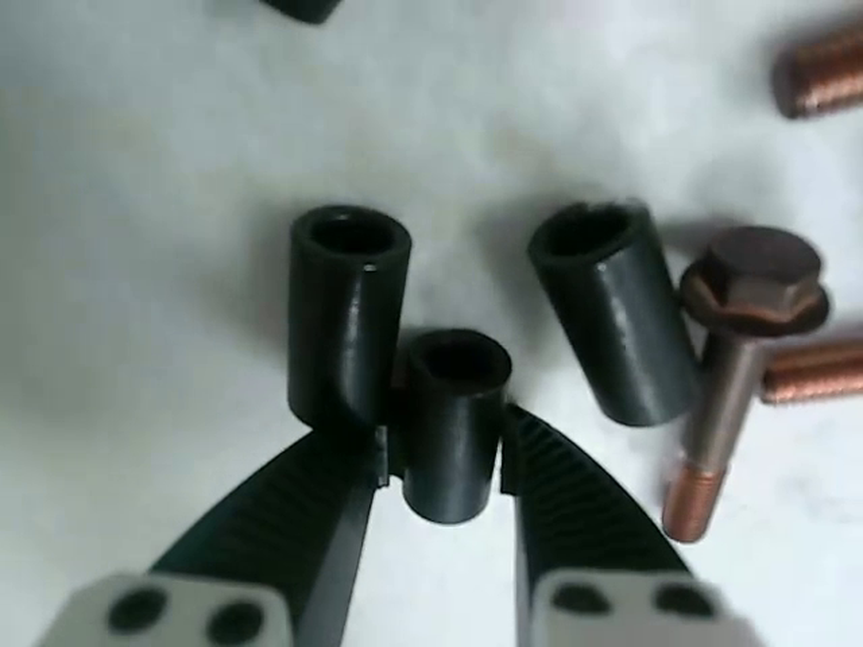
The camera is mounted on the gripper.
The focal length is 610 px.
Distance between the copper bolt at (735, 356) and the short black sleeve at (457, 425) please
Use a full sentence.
distance from the copper bolt at (735, 356) to the short black sleeve at (457, 425) is roughly 47 mm

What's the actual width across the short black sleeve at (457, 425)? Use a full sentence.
The physical width of the short black sleeve at (457, 425) comes out to 18 mm.

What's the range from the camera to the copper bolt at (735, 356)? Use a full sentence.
Looking through the camera, the copper bolt at (735, 356) is about 100 mm away.

